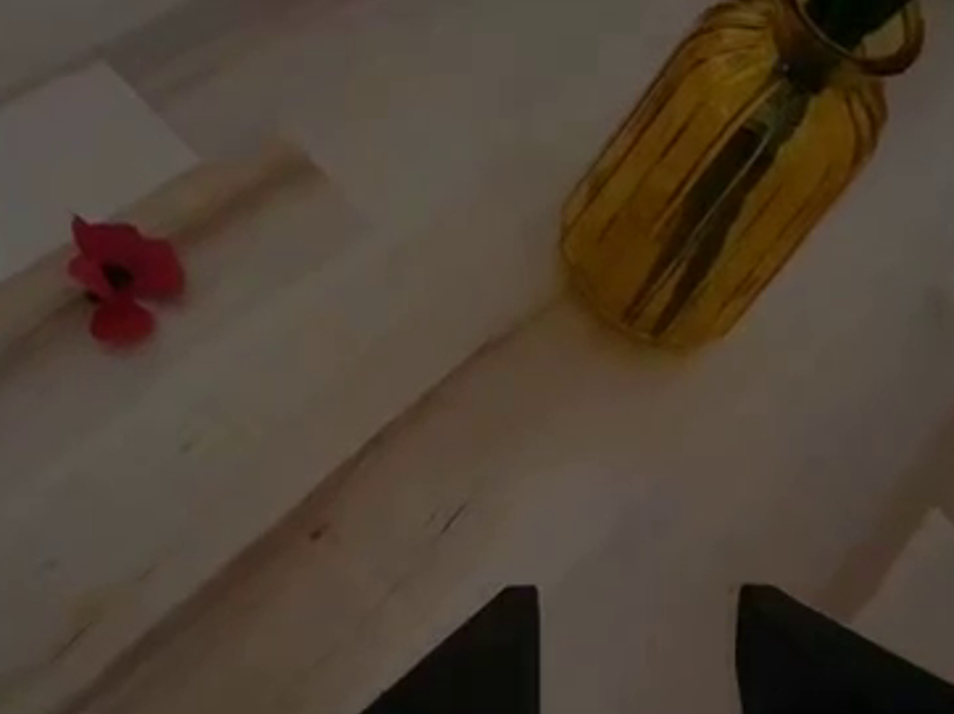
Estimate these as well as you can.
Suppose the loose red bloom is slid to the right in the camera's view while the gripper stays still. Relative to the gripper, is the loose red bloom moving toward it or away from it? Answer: Toward it.
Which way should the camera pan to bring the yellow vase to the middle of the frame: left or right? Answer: Right.
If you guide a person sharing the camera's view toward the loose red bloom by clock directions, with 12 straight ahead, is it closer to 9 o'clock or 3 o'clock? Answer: 9 o'clock.
